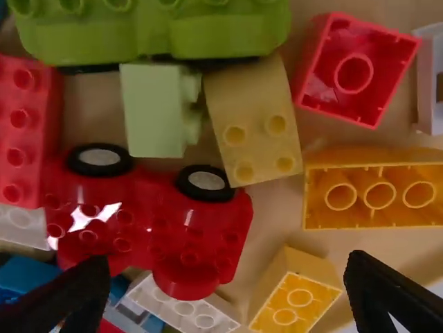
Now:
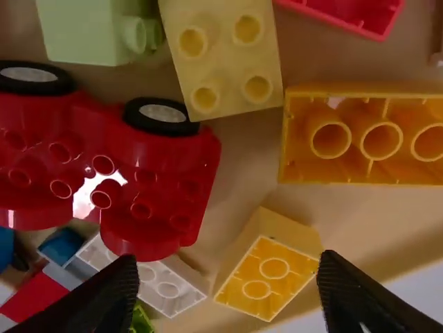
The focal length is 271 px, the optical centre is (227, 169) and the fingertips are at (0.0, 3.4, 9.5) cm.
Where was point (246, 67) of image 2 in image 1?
[276, 150]
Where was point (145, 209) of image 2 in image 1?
[193, 257]
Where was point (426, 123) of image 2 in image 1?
[413, 180]
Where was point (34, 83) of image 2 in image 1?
[105, 166]
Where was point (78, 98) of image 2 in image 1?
[138, 173]
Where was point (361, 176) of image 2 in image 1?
[366, 220]
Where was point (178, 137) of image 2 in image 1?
[222, 202]
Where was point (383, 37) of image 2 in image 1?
[374, 127]
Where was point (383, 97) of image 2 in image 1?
[378, 166]
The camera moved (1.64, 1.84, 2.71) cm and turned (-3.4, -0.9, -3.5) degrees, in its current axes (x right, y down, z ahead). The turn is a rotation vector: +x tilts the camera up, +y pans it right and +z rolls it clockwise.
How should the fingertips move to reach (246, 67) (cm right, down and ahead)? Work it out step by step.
In image 1: (276, 150)
Lens distortion: small
With the camera's turn undone = (276, 150) rotated by (3.4, 0.9, 3.5) degrees = (282, 137)
Parallax in y = 137 − 67 = 70 px
Pixels from centre = 137 − 169 = -32 px
Depth = (focal length × move down − pixels from centre × move ahead) ÷ parallax = (271 × 1.84 − (-32) × 2.71) ÷ 70 = (498.64 − (-86.72)) ÷ 70 = 585.36 ÷ 70 = 8.4 cm
Right of the camera = (x − centre x) × depth ÷ focal length = (246 − 227) × 8.4 ÷ 271 = 0.6 cm
Down from the camera = (y − centre y) × depth ÷ focal length = (67 − 169) × 8.4 ÷ 271 = -3.2 cm
Offset = (right, down, depth) − fingertips = (0.6, -3.2, 8.4) − (0.0, 3.4, 9.5) = (0.6, -6.6, -1.1) cm
Between the fingers? no
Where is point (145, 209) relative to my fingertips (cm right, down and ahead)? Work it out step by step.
In image 1: (193, 257)
Lens distortion: small
With the camera's turn undone = (193, 257) rotated by (3.4, 0.9, 3.5) degrees = (193, 237)
Parallax in x = 193 − 145 = 48 px
Pixels from centre = 193 − 227 = -34 px
Depth = (focal length × move right − pixels from centre × move ahead) ÷ parallax = (271 × 1.64 − (-34) × 2.71) ÷ 48 = (444.44 − (-92.14)) ÷ 48 = 536.58 ÷ 48 = 11.2 cm
Right of the camera = (x − centre x) × depth ÷ focal length = (145 − 227) × 11.2 ÷ 271 = -3.4 cm
Down from the camera = (y − centre y) × depth ÷ focal length = (209 − 169) × 11.2 ÷ 271 = 1.7 cm
Offset = (right, down, depth) − fingertips = (-3.4, 1.7, 11.2) − (0.0, 3.4, 9.5) = (-3.4, -1.7, 1.7) cm
Between the fingers? no
